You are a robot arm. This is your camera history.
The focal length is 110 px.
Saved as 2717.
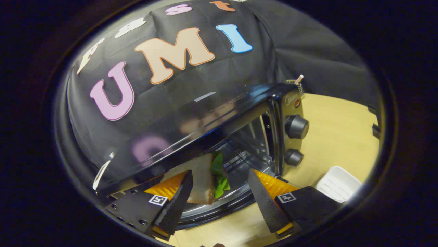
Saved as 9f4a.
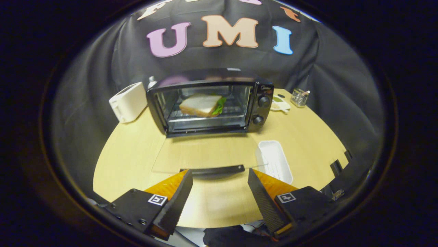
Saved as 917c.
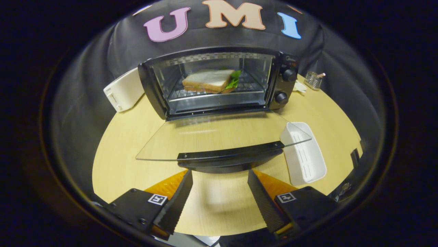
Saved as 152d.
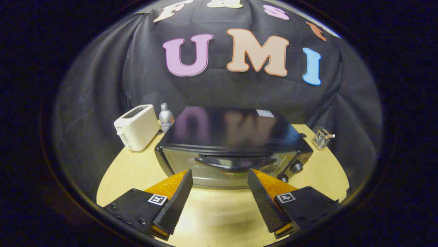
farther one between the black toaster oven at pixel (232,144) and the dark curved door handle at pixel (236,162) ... The black toaster oven
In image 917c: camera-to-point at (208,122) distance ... 11.6in
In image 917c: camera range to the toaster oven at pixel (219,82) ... 9.0in
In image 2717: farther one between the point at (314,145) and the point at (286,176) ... The point at (314,145)
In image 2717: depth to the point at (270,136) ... 5.3in
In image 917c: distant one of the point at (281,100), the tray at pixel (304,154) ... The point at (281,100)
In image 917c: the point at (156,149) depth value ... 9.2in
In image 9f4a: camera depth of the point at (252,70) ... 25.3in
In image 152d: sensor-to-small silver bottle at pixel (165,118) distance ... 17.0in
